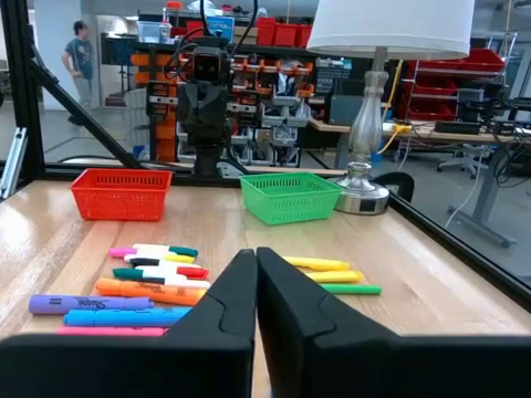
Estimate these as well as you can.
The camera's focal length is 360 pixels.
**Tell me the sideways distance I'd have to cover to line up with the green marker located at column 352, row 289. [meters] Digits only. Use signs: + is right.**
+0.14

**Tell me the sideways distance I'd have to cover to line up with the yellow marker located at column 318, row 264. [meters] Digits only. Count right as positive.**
+0.12

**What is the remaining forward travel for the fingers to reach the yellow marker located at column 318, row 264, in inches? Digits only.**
12

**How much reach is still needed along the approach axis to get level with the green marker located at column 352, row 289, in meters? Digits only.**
0.25

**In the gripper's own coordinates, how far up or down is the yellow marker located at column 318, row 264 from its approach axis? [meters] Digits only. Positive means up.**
-0.18

